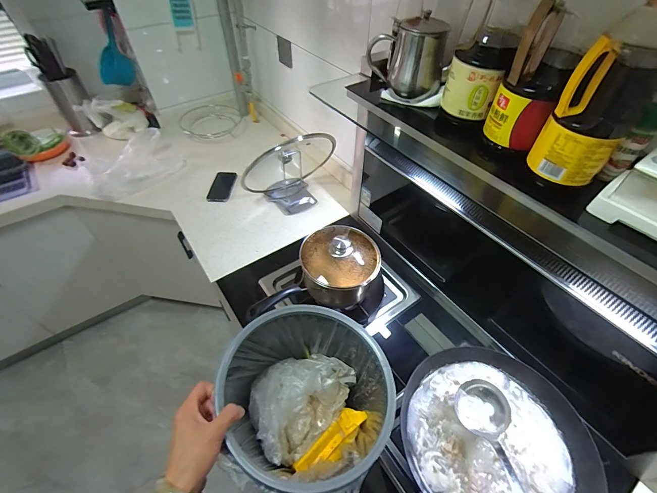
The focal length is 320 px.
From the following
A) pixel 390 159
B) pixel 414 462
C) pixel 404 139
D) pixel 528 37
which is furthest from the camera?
pixel 390 159

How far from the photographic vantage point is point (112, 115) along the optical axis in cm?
134.4

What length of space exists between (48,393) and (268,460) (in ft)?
5.70

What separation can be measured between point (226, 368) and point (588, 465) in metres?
0.59

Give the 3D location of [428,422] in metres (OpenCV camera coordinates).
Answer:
(0.186, 0.328, 0.592)

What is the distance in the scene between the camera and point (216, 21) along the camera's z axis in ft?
4.43

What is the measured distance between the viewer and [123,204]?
3.889ft

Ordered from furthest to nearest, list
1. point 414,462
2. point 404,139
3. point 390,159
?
point 390,159 → point 404,139 → point 414,462

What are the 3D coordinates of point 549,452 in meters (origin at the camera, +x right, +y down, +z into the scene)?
(0.391, 0.364, 0.562)

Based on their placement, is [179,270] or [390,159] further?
[179,270]

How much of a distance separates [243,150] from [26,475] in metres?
1.58

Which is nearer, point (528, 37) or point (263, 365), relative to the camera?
point (528, 37)

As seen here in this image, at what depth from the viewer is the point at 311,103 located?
113.1 centimetres

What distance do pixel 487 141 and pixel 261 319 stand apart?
18.58 inches

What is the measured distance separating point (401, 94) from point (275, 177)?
589mm

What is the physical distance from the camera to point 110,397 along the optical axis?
1.46 metres

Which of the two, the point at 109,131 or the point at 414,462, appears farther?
the point at 109,131

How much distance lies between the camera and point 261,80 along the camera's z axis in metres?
1.40

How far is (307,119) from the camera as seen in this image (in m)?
1.22

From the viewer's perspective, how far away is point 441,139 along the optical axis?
616 millimetres

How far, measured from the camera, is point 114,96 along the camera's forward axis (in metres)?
1.53

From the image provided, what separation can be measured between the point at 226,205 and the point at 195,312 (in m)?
0.85

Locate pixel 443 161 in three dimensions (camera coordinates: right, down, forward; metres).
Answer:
(0.234, -0.174, 0.649)
